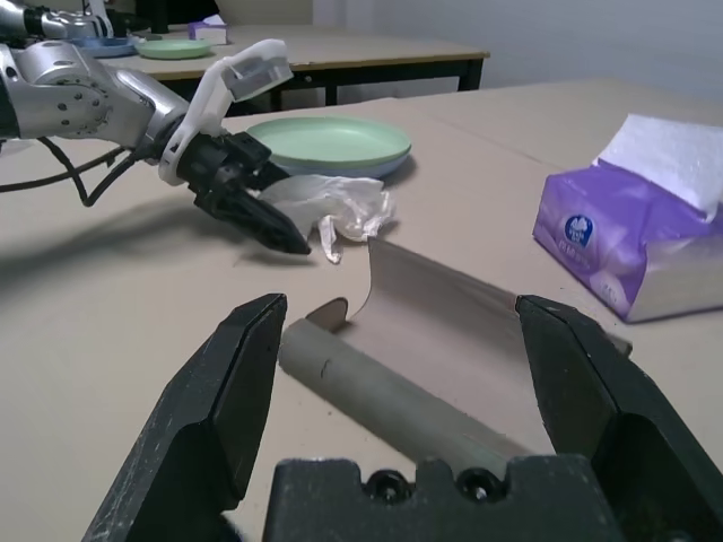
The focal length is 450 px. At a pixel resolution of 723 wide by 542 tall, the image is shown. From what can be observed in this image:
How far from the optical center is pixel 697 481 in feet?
0.205

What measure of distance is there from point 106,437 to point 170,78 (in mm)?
969

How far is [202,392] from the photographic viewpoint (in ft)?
0.266

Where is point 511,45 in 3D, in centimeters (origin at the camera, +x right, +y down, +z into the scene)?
(60.1, -85.6, 168.1)

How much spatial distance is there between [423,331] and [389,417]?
0.269ft

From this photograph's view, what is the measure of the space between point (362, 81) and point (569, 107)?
1.892 ft

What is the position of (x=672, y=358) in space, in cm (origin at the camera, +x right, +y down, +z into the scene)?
(19.0, 5.2, 26.2)

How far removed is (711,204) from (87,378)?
371 mm

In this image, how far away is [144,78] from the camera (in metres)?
0.337

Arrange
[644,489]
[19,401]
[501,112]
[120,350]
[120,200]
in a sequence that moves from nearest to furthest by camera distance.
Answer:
[644,489] < [19,401] < [120,350] < [120,200] < [501,112]

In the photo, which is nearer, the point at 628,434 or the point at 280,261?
the point at 628,434

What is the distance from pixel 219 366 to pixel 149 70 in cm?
109.5

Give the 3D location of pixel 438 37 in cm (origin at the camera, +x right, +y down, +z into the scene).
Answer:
(38.0, -103.2, 196.2)

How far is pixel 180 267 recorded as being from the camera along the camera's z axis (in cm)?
32.8

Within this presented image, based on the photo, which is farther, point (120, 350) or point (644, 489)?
point (120, 350)

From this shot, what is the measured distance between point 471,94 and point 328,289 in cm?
68.7

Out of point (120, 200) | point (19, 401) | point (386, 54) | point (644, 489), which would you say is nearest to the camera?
point (644, 489)

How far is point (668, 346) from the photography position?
27.1cm

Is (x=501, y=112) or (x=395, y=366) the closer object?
(x=395, y=366)

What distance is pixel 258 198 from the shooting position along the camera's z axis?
352 millimetres

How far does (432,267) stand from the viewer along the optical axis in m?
0.253

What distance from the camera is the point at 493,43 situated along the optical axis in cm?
174.7

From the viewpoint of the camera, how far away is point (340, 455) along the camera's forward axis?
203 millimetres
